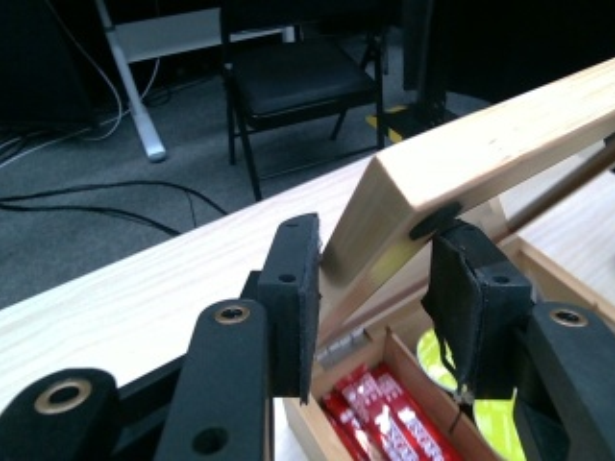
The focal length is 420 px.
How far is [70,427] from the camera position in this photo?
53mm

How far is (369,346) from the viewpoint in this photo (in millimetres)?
282

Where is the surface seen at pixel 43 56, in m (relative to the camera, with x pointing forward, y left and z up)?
(1.476, 0.887, 0.587)

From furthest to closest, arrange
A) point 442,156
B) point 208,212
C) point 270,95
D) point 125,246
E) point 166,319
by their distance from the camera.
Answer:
point 208,212
point 125,246
point 270,95
point 166,319
point 442,156

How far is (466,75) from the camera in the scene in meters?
1.390

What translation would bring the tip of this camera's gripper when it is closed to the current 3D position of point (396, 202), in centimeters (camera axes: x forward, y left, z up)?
(-3.9, 0.3, 1.2)

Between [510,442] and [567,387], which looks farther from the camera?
[510,442]

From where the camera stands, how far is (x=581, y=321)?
6.6 cm

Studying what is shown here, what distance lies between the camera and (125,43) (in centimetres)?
173.1

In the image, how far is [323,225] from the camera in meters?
0.469

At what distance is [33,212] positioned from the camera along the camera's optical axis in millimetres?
1506

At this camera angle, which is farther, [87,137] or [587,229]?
[87,137]

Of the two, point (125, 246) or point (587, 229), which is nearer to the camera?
point (587, 229)

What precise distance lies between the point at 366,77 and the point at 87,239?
3.334ft

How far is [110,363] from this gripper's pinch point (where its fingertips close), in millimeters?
326

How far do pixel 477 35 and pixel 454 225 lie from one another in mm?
1440

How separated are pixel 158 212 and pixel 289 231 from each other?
146.9 centimetres

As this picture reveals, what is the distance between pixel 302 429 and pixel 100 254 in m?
1.257

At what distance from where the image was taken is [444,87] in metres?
1.460

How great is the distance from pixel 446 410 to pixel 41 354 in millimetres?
336

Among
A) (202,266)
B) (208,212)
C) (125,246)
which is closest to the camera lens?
(202,266)

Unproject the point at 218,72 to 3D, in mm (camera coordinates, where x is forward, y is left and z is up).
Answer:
(2283, 474, 853)

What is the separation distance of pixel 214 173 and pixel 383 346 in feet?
4.657

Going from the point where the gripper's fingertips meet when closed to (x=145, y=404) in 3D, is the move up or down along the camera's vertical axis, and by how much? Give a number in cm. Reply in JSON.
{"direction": "down", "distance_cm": 1.9}

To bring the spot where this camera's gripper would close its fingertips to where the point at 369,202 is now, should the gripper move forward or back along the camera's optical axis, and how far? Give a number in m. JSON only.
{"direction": "back", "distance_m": 0.031}

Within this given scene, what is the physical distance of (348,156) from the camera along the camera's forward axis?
1654 mm

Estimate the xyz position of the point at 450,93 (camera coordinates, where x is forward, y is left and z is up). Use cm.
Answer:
(157.7, -55.8, 53.4)
